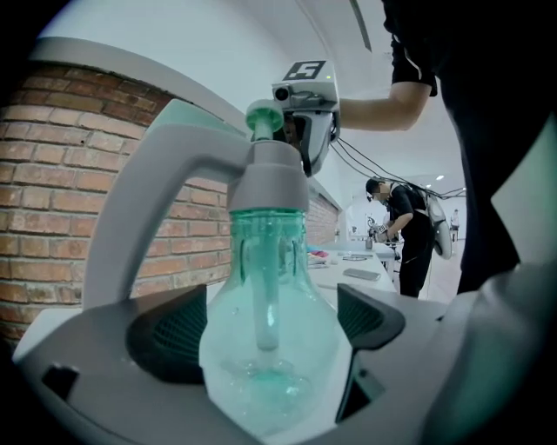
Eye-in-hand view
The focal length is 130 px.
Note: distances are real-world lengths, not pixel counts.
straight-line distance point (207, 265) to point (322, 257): 70 cm
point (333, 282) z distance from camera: 47 cm
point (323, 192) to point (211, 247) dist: 142 cm
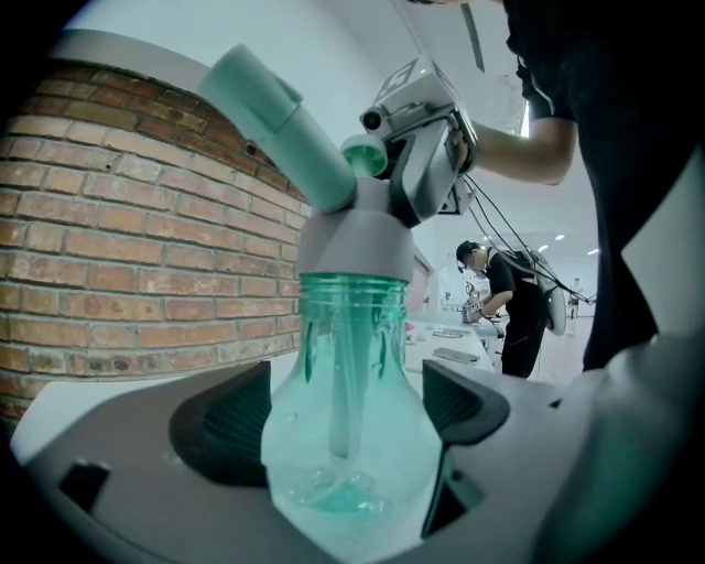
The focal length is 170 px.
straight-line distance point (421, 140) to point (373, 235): 7 cm
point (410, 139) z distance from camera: 9 cm
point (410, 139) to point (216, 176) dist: 48 cm
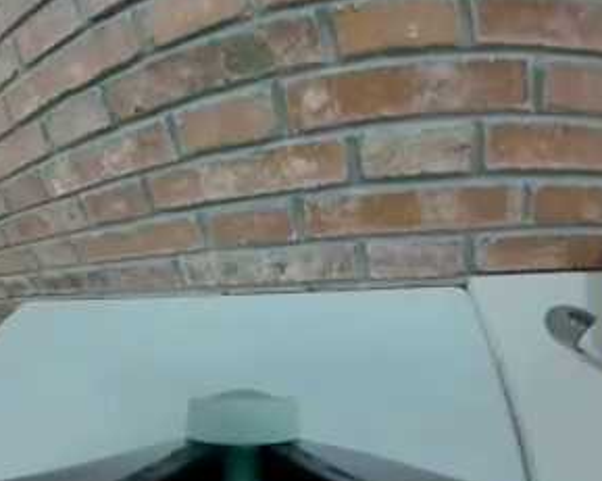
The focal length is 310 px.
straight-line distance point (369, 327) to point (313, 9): 31 cm
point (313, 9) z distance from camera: 25 cm
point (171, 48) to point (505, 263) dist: 42 cm
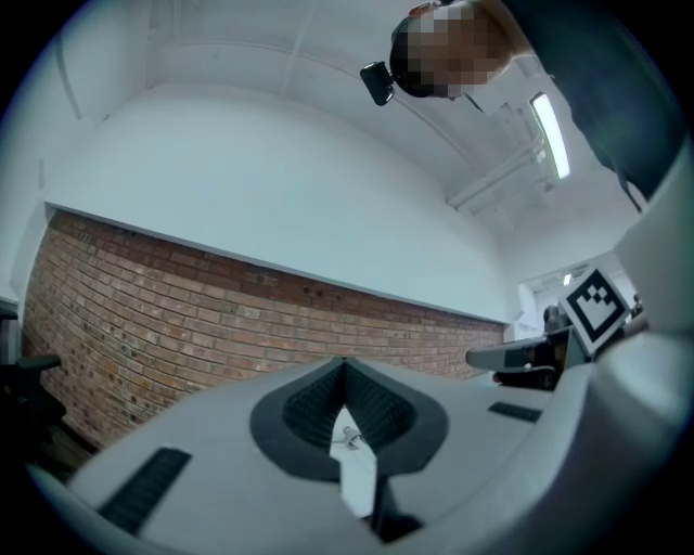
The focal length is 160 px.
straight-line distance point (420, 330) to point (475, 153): 208 cm
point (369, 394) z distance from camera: 8 cm
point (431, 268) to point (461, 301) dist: 47 cm
